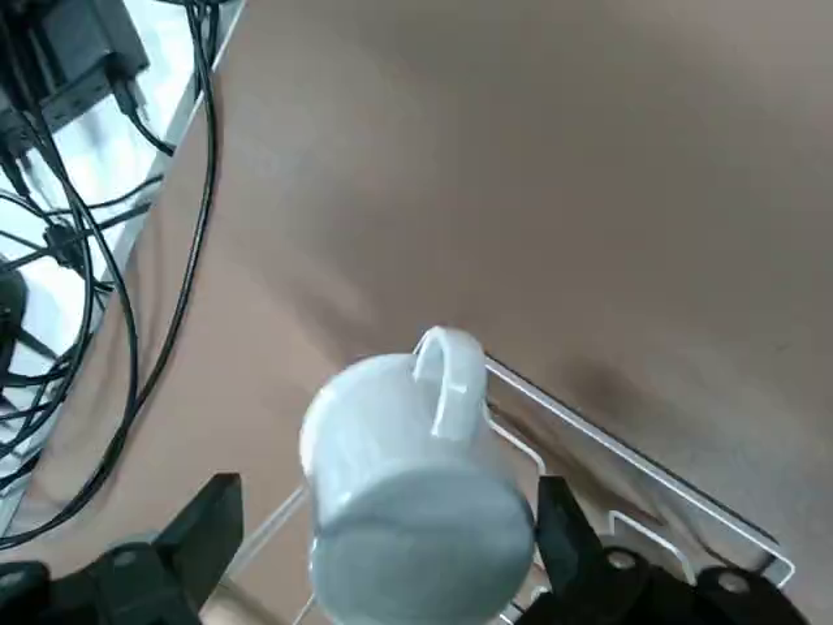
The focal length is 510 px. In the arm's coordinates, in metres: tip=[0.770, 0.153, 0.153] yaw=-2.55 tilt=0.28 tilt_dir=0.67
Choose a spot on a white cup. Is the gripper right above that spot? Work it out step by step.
White cup: at (423, 541)
Spot straight below the gripper: (392, 483)
Offset right in the image ~ 0.016 m
Offset up in the image ~ -0.003 m
Image right, in the arm's axes = (cos(yaw), sin(yaw)) = (cos(-2.55), sin(-2.55)) = (-0.830, -0.558)
Image up, in the arm's axes = (-sin(yaw), cos(yaw)) = (0.558, -0.830)
Move = offset right * image right + offset up * image up = 0.016 * (-0.830, -0.558) + (-0.003) * (0.558, -0.830) = (-0.015, -0.006) m
Goal = tip + move = (0.770, 0.153) + (-0.015, -0.006) = (0.755, 0.147) m
Distance to move = sqrt((-0.015)**2 + (-0.006)**2) = 0.016 m
Lined up (within 0.02 m)? 0.016 < 0.02, so yes
